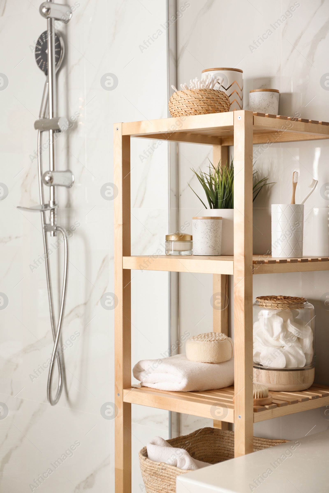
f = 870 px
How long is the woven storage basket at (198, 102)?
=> About 0.13 m
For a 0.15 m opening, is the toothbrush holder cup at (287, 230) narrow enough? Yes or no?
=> Yes
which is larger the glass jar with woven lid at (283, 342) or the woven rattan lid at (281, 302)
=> The glass jar with woven lid
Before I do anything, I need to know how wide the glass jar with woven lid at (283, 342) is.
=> About 0.13 m
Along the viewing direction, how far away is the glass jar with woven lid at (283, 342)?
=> About 1.83 m
